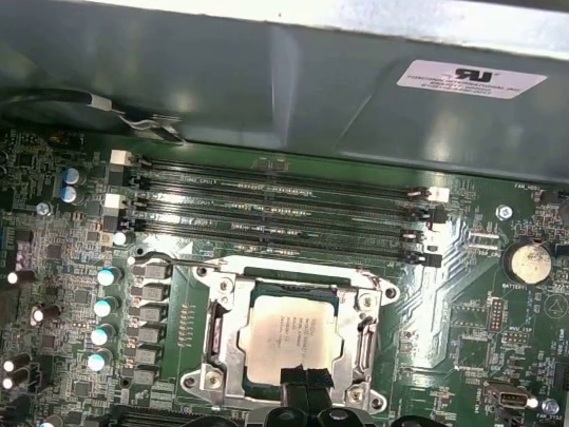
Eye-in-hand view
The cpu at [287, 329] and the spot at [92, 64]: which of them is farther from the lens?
The cpu at [287, 329] is farther.
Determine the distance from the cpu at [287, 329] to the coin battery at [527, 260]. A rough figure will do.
Around 123 millimeters, point to point.
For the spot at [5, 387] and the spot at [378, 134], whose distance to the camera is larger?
The spot at [5, 387] is deeper.
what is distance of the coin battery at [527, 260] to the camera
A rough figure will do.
It's 205 millimeters away.
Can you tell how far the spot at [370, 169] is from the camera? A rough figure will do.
Roughly 210 millimeters from the viewpoint.
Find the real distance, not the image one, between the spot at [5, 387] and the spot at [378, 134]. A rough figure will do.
It comes to 206 millimeters.
